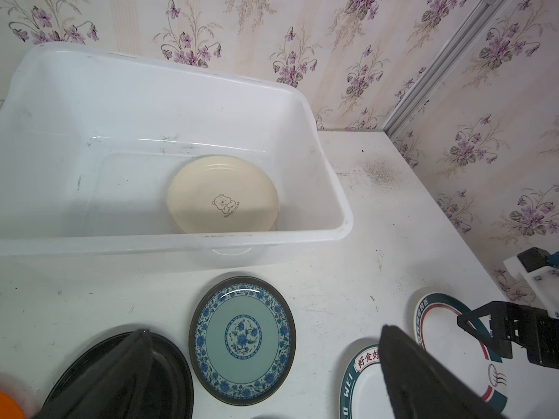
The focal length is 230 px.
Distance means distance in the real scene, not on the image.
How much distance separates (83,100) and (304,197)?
400 millimetres

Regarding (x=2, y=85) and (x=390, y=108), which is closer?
(x=2, y=85)

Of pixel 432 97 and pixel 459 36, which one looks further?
pixel 432 97

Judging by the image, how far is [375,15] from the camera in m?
0.53

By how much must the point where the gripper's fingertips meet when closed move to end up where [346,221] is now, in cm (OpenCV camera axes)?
(9.3, -3.5, 22.4)

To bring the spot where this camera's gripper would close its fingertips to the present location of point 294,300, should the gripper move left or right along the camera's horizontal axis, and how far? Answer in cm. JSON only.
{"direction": "right", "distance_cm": 2.9}

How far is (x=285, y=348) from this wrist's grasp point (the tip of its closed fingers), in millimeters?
285

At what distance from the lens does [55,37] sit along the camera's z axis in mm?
360

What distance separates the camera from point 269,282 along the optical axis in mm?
395

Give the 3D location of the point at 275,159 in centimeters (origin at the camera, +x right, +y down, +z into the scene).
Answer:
(-1.1, -10.6, 52.9)

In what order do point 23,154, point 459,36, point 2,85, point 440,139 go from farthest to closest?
point 440,139 → point 459,36 → point 2,85 → point 23,154

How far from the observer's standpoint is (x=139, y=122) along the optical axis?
0.42m

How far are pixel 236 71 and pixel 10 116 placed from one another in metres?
0.38

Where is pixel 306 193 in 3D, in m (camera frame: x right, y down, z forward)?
(0.046, -0.026, 0.414)

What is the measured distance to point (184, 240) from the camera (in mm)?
236

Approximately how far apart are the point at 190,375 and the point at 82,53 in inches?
17.59

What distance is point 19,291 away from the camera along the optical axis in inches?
11.04

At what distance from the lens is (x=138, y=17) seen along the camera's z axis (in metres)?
0.38

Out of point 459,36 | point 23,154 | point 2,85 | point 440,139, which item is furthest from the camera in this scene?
point 440,139

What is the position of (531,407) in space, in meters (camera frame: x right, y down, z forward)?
(0.440, 0.324, 0.437)

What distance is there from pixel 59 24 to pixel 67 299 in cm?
39.6

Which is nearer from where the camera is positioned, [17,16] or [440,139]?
[17,16]

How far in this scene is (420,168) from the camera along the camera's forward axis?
787 mm

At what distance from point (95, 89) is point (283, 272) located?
16.57 inches

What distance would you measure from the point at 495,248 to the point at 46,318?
36.52 inches

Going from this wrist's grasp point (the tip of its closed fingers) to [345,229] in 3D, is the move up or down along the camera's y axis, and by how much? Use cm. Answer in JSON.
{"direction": "up", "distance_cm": 2.5}

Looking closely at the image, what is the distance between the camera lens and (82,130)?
0.40 meters
